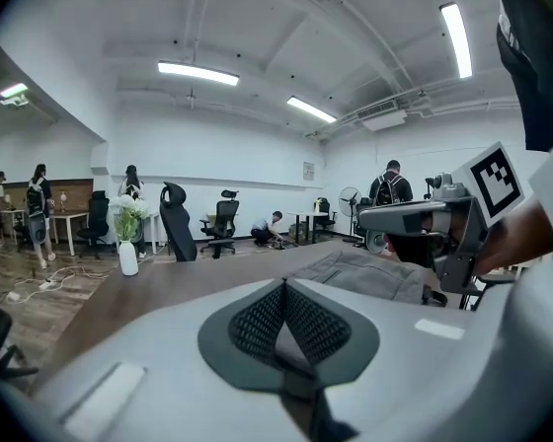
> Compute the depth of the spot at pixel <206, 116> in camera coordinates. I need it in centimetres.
~263.3 cm
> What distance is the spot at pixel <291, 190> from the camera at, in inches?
~157.4 in
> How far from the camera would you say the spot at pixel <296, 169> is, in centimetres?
~393.6 cm
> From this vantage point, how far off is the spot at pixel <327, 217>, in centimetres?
~419.4 cm
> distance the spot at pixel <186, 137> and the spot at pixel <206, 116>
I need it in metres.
~0.652 m
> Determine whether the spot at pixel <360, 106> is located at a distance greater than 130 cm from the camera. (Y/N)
Y
